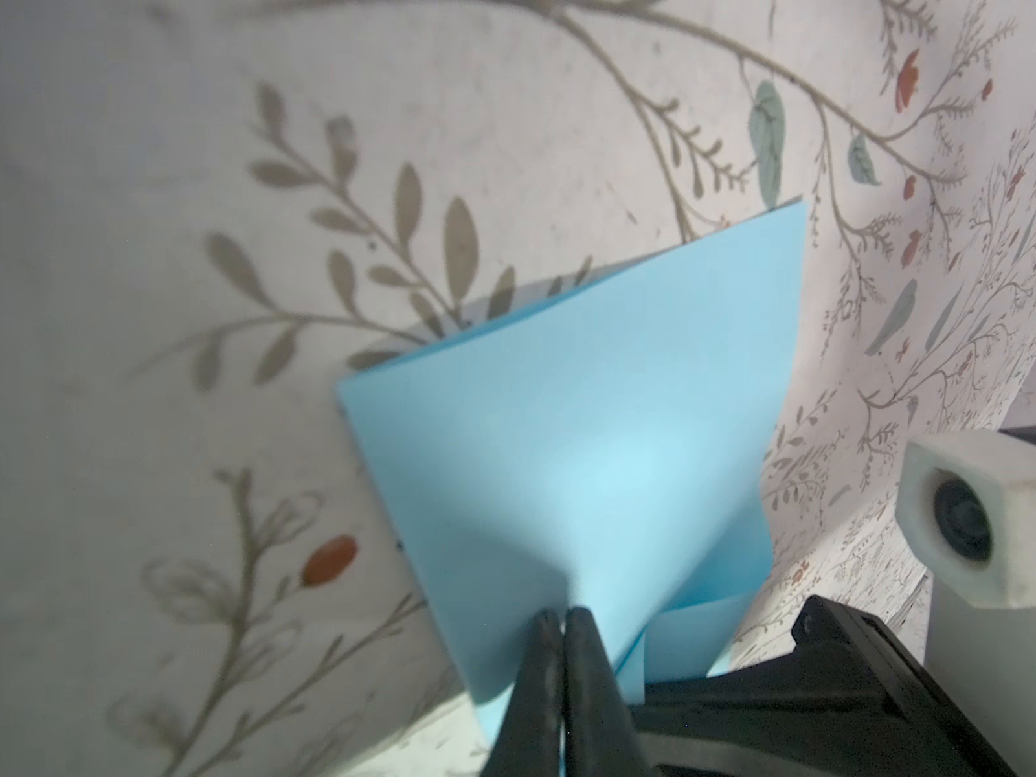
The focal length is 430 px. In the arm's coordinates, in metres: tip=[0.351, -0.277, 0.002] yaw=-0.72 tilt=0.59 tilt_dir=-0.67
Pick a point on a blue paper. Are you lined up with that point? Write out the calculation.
Blue paper: at (563, 441)
Going straight down, the gripper lands at: (553, 620)
Gap right in the image ≈ 0.000 m
Gap up in the image ≈ 0.045 m
Image right, in the arm's axes = (cos(yaw), sin(yaw)) = (cos(-0.72), sin(-0.72)) = (0.752, -0.659)
Image up, in the arm's axes = (-sin(yaw), cos(yaw)) = (0.659, 0.752)
Move = gap right × image right + gap up × image up = 0.000 × (0.752, -0.659) + 0.045 × (0.659, 0.752) = (0.030, 0.034) m
Goal = tip + move = (0.351, -0.277) + (0.030, 0.034) = (0.381, -0.243) m
Length of the move = √(0.030² + 0.034²) = 0.045 m
Lined up (within 0.02 m)? 0.045 ≥ 0.02, so no
